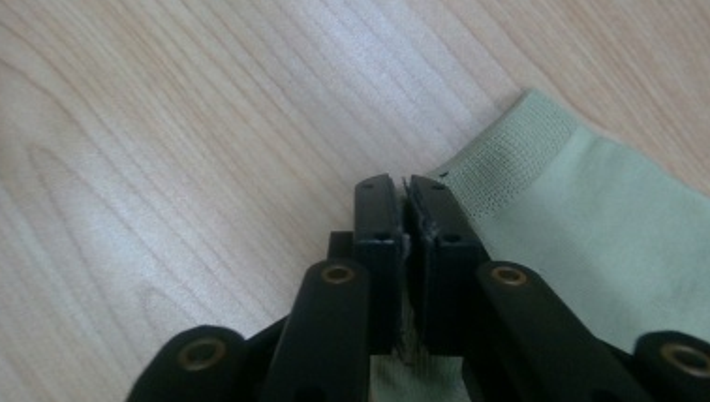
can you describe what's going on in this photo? a black two-fingered gripper reaches in from the bottom of the view, over a light wood-grain surface. a pale green piece of fabric with a ribbed edge lies on the right and continues under the gripper. the rest of the surface in view looks clear.
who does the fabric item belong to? there's no way to tell from the photo who owns it.
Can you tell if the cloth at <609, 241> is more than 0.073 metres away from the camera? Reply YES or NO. YES.
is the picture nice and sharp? not really, it's a bit soft and grainy, though the main shapes are still easy to make out.
